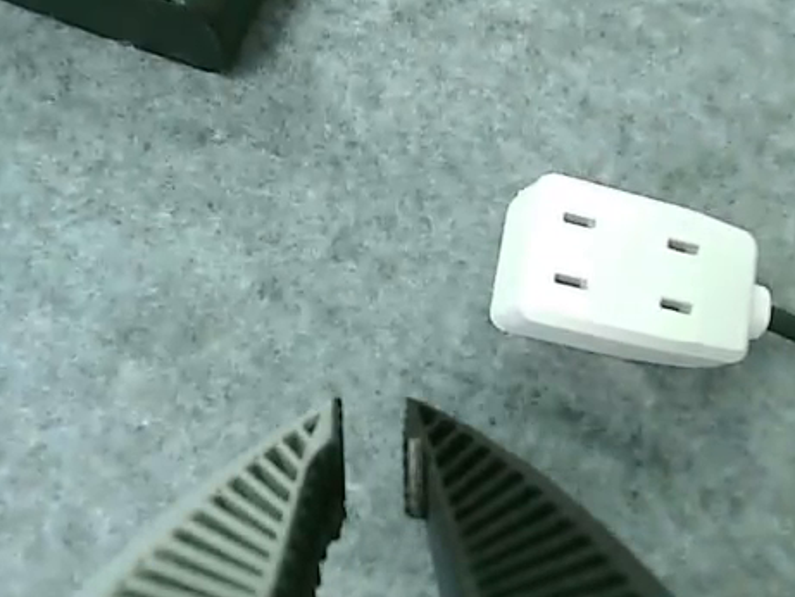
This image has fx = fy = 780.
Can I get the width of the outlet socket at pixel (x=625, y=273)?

around 3.1 centimetres

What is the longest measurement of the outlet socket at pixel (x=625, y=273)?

around 5.7 centimetres

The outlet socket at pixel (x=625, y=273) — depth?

around 14.9 centimetres

